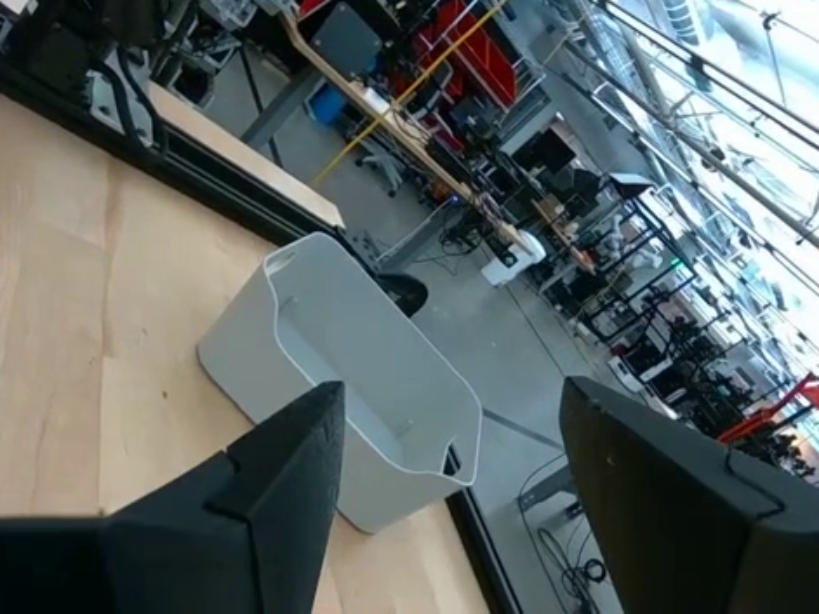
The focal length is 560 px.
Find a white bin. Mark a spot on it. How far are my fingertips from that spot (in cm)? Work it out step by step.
Where the fingertips would meet: at (452, 399), depth ≈ 10.9 cm
White bin: at (312, 327), depth ≈ 47.2 cm
Ahead = object depth - fingertip depth = 47.2 - 10.9 = 36.3 cm
Right of the fingertips ≈ -8.3 cm
Down from the fingertips ≈ 0.1 cm
Total distance = √(ahead² + right² + down²) = √(36.3² + (-8.3)² + 0.1²) = 37.2 cm
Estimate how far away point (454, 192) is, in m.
2.641
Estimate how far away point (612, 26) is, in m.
4.635
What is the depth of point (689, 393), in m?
4.041
